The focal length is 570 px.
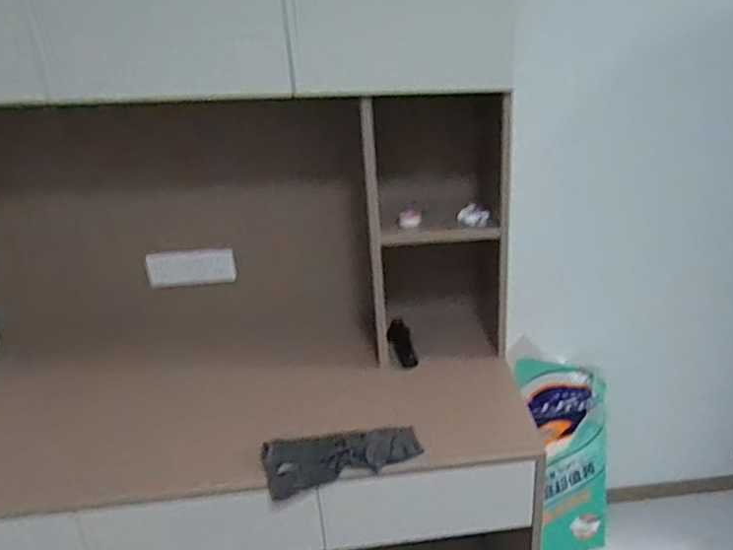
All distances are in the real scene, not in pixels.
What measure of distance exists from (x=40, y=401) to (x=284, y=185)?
2.297ft

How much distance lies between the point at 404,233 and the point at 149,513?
69.4 cm

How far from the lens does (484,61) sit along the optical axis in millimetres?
1151

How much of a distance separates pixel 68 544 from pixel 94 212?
2.257ft

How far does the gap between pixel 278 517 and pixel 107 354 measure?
0.56 m

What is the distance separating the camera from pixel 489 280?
1.33 meters

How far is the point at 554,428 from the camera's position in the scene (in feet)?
4.75

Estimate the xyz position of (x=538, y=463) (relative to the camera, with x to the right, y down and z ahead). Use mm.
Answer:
(307, 336, 982)

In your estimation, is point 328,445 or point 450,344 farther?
point 450,344

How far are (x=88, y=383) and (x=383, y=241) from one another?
756 mm

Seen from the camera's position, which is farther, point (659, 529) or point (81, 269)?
point (659, 529)

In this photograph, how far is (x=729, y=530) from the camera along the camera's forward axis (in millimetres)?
1558

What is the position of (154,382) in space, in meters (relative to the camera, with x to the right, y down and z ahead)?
(-0.489, 0.254, 1.438)

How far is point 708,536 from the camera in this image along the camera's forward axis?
61.40 inches

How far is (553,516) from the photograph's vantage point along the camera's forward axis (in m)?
1.53

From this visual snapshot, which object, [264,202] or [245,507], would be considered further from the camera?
[264,202]

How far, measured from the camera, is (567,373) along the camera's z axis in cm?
136.2

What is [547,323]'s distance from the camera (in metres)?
2.21

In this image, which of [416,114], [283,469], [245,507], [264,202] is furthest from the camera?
[264,202]

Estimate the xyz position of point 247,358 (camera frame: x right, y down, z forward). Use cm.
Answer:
(-28.7, 20.8, 149.0)

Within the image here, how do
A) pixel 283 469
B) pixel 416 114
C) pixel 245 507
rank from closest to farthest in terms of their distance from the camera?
pixel 283 469 → pixel 245 507 → pixel 416 114

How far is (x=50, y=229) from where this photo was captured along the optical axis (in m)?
1.36

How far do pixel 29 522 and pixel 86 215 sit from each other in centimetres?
64.0
